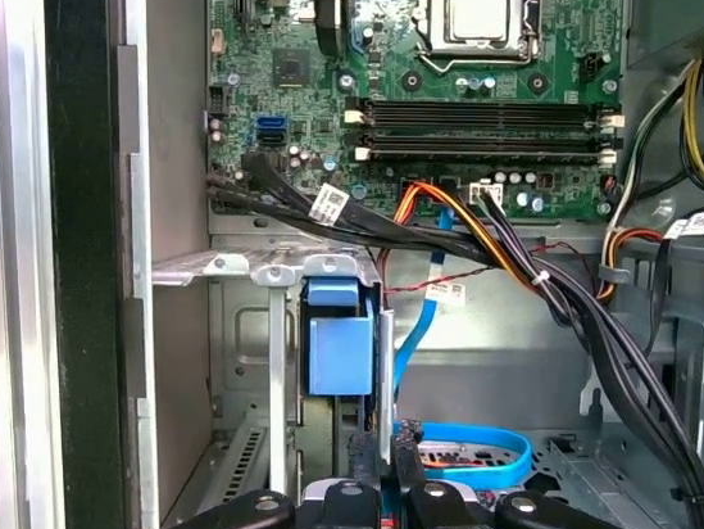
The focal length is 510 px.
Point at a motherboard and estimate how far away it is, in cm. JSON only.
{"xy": [430, 69], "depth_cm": 29.8}
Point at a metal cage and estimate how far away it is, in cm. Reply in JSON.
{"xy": [264, 268], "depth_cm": 16.6}
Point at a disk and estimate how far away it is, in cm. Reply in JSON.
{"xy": [337, 340], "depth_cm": 17.0}
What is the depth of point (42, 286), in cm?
32.6
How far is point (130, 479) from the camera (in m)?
0.159
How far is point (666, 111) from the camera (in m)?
0.292
